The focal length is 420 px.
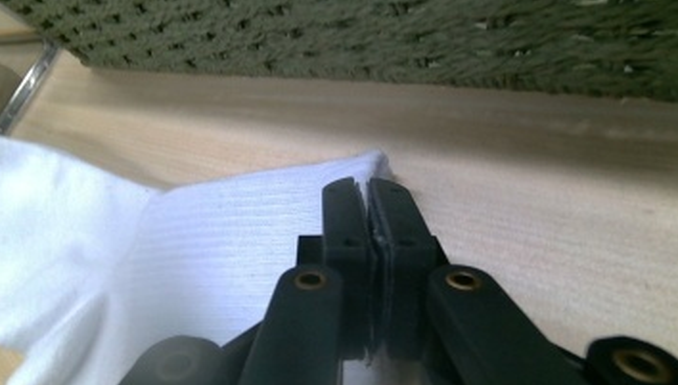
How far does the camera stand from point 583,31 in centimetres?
10.1

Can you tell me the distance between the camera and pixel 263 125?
0.570 ft

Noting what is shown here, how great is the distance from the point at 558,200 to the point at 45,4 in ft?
0.82

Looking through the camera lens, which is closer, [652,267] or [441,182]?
[652,267]

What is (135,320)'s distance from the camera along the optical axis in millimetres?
153

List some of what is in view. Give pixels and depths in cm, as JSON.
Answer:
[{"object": "ribbed cuff", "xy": [236, 236], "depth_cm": 14.3}, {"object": "basket wall", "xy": [399, 16], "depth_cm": 12.0}]

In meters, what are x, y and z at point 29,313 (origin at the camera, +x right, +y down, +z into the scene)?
(-0.130, 0.051, 0.169)

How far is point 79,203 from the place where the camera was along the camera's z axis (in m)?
0.19

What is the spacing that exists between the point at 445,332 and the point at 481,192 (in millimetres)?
67

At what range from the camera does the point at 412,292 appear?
78mm

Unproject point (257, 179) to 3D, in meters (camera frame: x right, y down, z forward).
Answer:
(-0.030, -0.005, 0.150)

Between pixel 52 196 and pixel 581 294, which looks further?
pixel 52 196

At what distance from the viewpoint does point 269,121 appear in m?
0.17

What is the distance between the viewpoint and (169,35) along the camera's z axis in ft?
0.60

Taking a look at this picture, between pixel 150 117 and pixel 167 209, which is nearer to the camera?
pixel 167 209

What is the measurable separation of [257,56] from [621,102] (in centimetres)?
12.7

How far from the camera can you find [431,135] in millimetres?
138

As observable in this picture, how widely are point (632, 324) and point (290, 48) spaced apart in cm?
13.5
